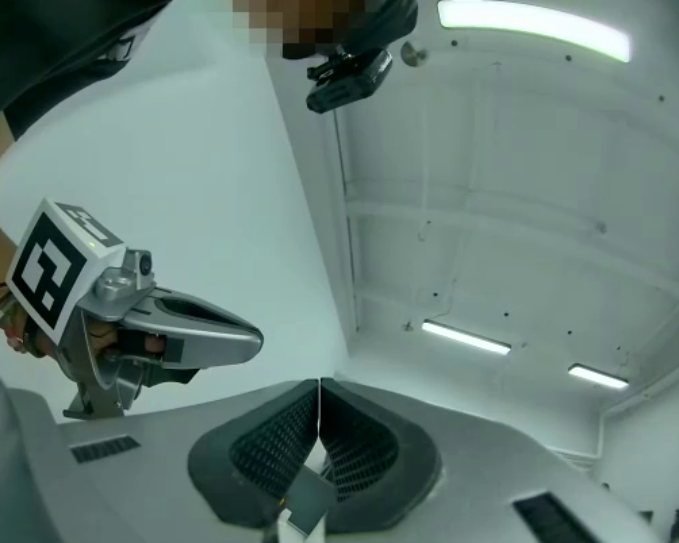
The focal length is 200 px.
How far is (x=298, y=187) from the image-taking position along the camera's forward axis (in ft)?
5.457

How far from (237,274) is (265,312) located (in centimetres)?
44.6

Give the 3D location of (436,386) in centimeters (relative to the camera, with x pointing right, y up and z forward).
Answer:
(175.1, -201.4, 318.6)

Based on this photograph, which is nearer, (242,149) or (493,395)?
(242,149)

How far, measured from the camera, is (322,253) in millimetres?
2720

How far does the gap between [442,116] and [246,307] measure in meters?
2.452

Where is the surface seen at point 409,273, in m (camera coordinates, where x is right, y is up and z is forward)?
(1.053, -0.026, 3.046)

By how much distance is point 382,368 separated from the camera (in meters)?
3.635

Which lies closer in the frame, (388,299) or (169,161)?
(169,161)

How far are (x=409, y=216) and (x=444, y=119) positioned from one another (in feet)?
3.631

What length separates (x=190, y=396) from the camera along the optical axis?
916 millimetres

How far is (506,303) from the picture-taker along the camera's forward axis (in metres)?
2.461

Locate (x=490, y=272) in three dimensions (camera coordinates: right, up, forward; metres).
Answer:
(1.945, 0.008, 2.365)

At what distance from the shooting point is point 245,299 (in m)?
1.307

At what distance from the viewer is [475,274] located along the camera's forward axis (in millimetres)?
2504

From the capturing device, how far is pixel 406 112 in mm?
1793

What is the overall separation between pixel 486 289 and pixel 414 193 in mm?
1629

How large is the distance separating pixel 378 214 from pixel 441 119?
1.266 metres

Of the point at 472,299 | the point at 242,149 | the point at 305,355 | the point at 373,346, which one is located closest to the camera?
the point at 242,149

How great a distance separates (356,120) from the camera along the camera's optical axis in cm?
205.8

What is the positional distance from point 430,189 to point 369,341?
3070 mm

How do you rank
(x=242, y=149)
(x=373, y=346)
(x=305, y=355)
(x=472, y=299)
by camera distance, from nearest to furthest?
(x=242, y=149), (x=305, y=355), (x=472, y=299), (x=373, y=346)
